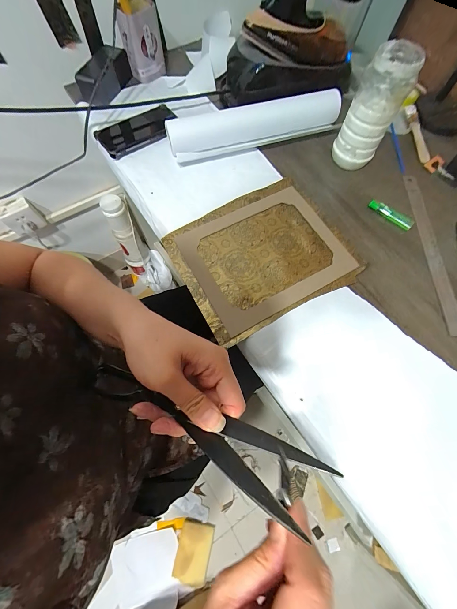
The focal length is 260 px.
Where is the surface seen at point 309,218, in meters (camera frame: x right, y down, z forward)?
(0.145, -0.153, 0.463)

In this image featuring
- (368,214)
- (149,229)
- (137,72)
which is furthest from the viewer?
(149,229)

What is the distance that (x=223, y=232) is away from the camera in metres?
0.453

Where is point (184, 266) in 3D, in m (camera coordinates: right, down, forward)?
(-0.073, -0.063, 0.428)

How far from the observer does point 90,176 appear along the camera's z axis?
2.621 ft

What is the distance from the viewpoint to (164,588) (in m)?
0.804

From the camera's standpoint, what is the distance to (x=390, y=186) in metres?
0.491

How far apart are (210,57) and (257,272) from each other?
55.2 cm

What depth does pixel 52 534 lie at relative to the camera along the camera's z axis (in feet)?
0.595

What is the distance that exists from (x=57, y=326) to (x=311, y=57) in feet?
2.079

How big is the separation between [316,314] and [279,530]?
294 mm

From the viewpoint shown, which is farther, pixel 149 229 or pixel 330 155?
pixel 149 229

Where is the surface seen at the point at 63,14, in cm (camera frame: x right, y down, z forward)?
(-34.5, -60.6, 54.4)

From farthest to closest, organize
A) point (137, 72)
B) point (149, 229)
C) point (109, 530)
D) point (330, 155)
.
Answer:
point (149, 229) → point (137, 72) → point (330, 155) → point (109, 530)

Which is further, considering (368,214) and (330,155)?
(330,155)

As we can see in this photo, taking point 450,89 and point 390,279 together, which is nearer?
point 390,279

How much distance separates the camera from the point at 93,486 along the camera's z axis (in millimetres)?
217

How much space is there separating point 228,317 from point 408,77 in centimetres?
42.9

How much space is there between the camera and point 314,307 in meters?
0.406

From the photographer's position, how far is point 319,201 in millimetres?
484

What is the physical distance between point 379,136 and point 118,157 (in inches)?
19.01

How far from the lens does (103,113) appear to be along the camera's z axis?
0.540 metres

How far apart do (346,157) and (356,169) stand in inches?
1.25
